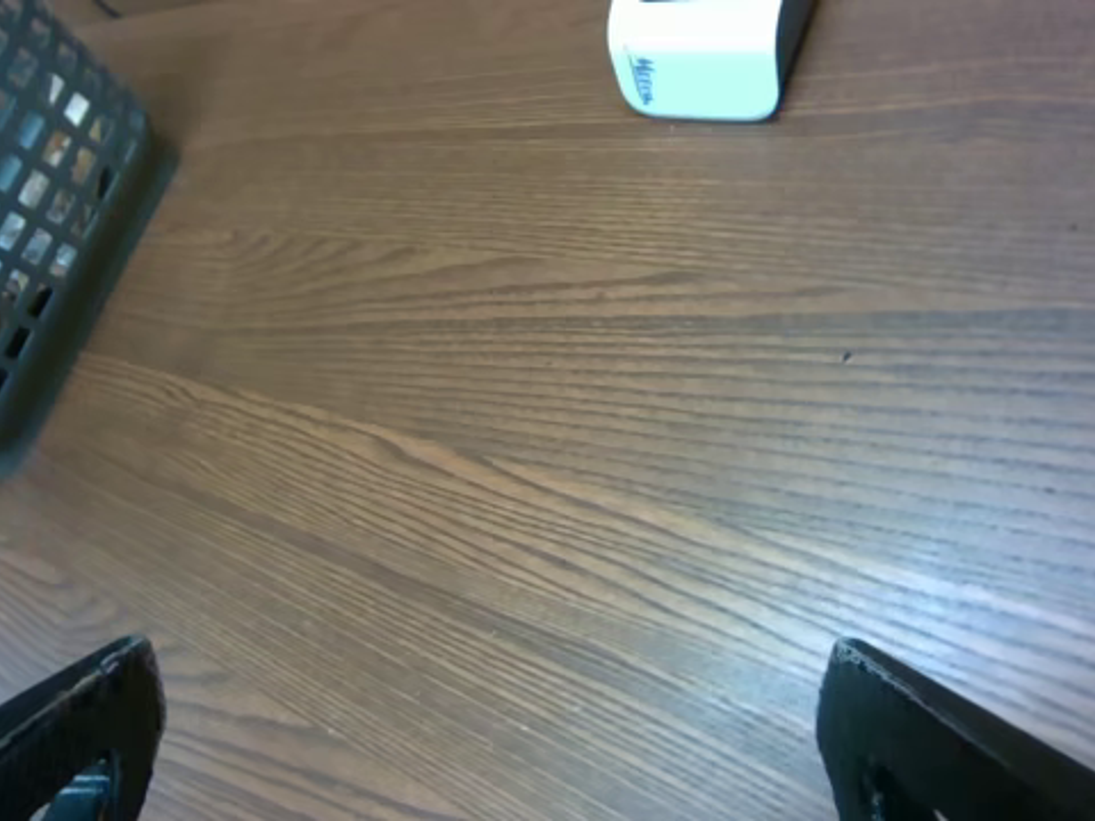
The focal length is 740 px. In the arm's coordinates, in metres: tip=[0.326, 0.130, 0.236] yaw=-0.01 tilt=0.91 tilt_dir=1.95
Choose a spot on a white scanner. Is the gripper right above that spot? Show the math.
White scanner: pixel (703, 53)
Spot straight below the gripper: (755, 701)
Offset right in the picture ≈ 0.020 m, after correcting for the viewing angle (in raw pixels, the point is left of the landing spot)
Offset up in the picture ≈ 0.297 m
Picture right, in the arm's axes = (cos(yaw), sin(yaw)) = (cos(-0.01), sin(-0.01)) = (1.000, -0.010)
Picture up, in the arm's axes = (-sin(yaw), cos(yaw)) = (0.010, 1.000)
Move = offset right × picture right + offset up × picture up = 0.020 × (1.000, -0.010) + 0.297 × (0.010, 1.000) = (0.023, 0.297) m
New position = tip + move = (0.326, 0.130) + (0.023, 0.297) = (0.349, 0.427) m
Length of the move = √(0.023² + 0.297²) = 0.298 m
Lined up (within 0.02 m)? 0.298 ≥ 0.02, so no
